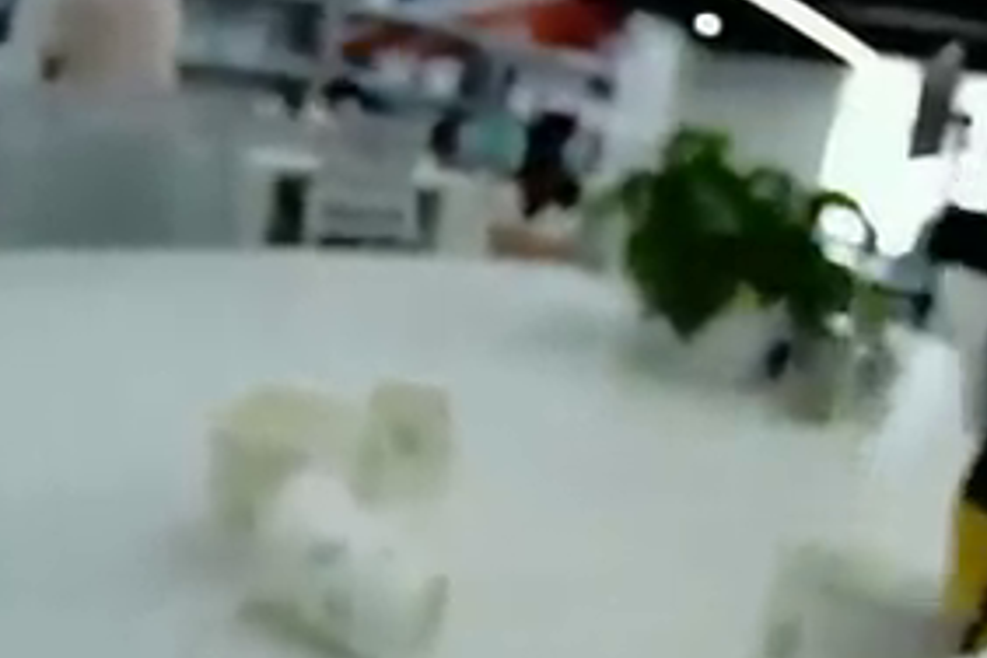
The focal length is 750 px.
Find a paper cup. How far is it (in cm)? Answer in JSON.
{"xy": [341, 579], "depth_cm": 31.4}
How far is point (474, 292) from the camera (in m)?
1.139
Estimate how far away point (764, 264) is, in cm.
82.2
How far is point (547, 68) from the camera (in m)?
5.703
